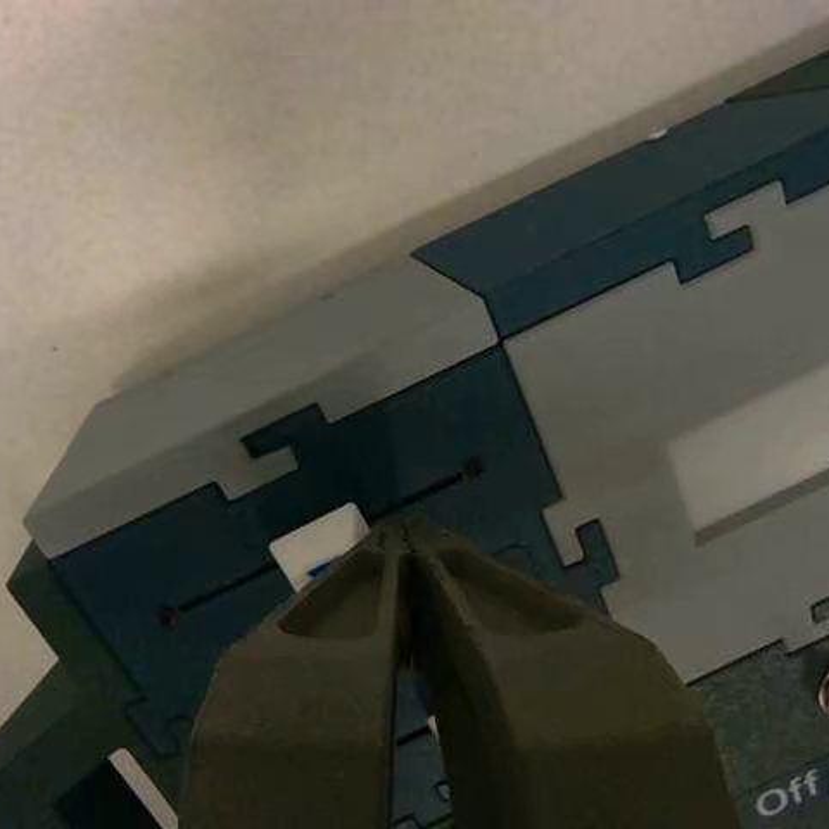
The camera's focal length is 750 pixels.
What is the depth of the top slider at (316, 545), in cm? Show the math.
True span ~ 2.0 cm
Opposite edges: (280, 569), (364, 515)
Apparent span = sqrt((364 - 280)**2 + (569 - 515)**2) = 100 px
Depth = focal length * true span / apparent span = 750 * 2.0 / 100 = 15.0 cm
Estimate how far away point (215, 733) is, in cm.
7.1
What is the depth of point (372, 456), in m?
0.148
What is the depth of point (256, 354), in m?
0.177
